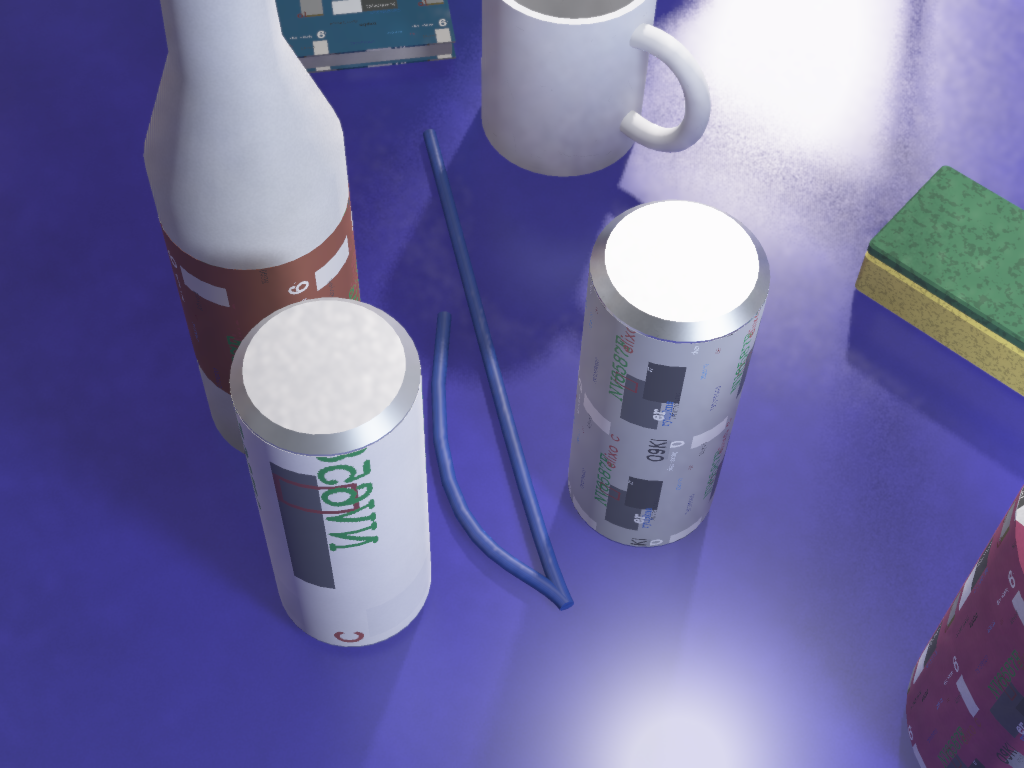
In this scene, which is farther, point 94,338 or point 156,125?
point 94,338

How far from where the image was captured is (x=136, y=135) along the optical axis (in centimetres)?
64.5

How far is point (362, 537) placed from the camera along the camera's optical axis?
45.0 centimetres

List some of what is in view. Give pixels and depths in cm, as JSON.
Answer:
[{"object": "can", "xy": [662, 367], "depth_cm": 44.3}]

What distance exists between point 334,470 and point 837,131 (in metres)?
0.333

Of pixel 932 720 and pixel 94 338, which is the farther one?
pixel 94 338

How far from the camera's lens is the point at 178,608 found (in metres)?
0.524

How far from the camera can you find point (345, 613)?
1.609ft

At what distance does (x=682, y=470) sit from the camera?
0.493m

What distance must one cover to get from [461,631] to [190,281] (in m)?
0.151

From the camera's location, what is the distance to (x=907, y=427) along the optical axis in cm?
57.1

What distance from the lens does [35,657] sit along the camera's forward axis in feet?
1.681

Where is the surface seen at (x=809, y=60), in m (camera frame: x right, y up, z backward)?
(0.133, 0.145, -0.678)

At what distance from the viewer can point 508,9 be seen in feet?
1.882

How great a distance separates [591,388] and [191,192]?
0.447 ft

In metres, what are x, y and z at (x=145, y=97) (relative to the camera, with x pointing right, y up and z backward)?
(-0.159, 0.124, -0.657)

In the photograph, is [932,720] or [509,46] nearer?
[932,720]

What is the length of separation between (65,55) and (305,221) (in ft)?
0.897
